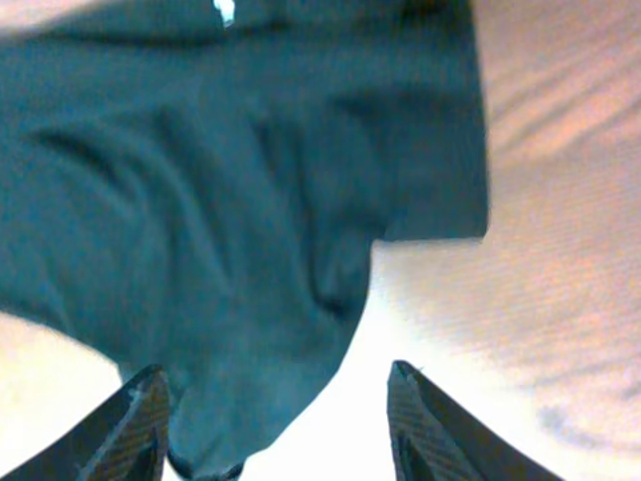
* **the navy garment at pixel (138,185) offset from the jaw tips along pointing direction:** 0.27 metres
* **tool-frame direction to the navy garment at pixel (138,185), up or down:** down
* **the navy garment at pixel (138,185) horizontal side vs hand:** left
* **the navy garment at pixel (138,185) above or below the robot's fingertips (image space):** above
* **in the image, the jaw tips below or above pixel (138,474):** above
